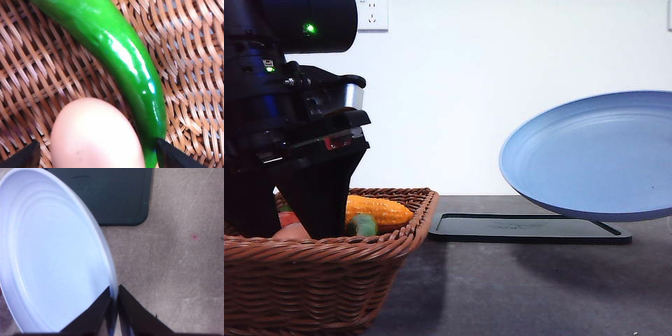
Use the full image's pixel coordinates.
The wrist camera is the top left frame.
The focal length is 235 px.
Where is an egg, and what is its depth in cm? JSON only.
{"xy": [98, 156], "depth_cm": 10.2}
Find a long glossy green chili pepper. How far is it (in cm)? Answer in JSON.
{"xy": [106, 42], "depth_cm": 10.8}
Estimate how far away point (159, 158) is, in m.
0.120
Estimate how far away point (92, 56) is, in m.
0.134
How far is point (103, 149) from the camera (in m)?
0.103
